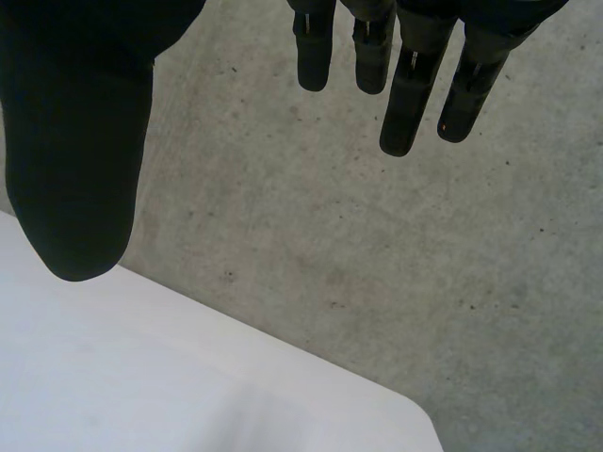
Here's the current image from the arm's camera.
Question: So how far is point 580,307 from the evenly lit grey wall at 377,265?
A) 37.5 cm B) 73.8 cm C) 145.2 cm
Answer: A) 37.5 cm

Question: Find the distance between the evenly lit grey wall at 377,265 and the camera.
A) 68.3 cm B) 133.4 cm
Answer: A) 68.3 cm

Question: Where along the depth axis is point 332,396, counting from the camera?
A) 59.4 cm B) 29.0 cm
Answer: A) 59.4 cm

